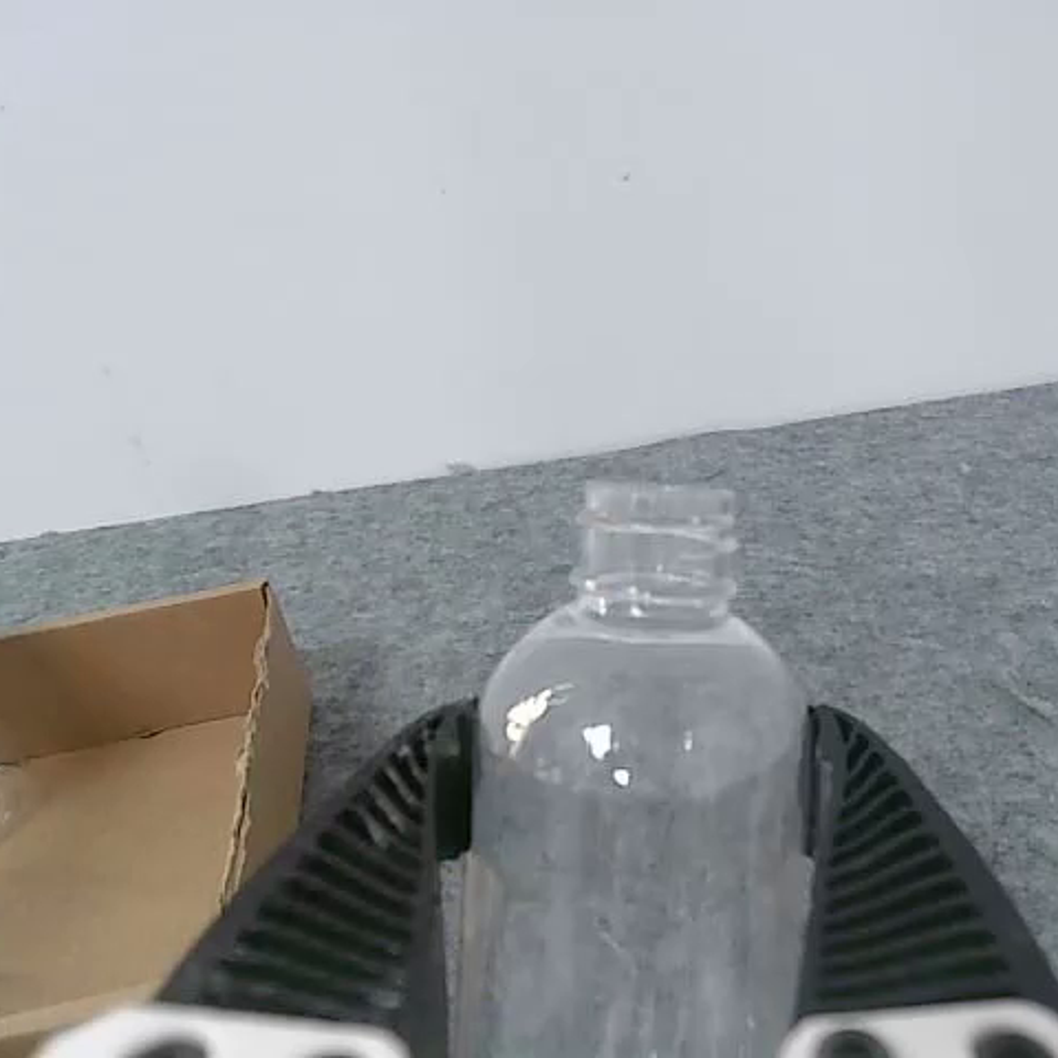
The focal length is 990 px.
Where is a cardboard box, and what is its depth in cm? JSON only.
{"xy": [155, 721], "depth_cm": 33.2}
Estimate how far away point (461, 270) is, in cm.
44.2
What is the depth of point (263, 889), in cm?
9.0
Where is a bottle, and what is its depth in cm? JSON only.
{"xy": [591, 810], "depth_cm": 11.2}
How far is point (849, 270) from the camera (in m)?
0.450
